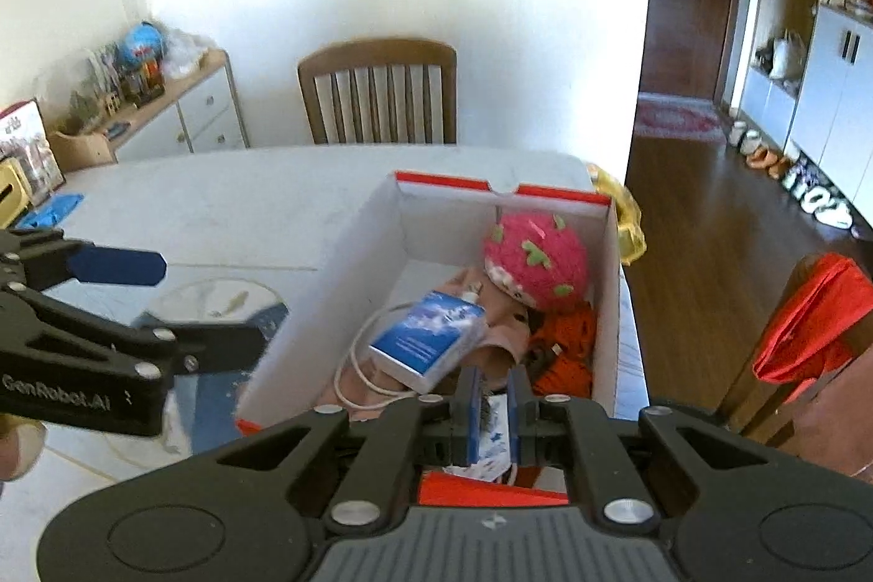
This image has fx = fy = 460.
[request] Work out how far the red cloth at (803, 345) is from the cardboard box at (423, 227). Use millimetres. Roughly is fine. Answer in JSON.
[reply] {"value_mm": 412}
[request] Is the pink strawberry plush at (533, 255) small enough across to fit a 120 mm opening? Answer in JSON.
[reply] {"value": true}
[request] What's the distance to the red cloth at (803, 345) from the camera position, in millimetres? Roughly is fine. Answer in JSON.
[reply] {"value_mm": 401}
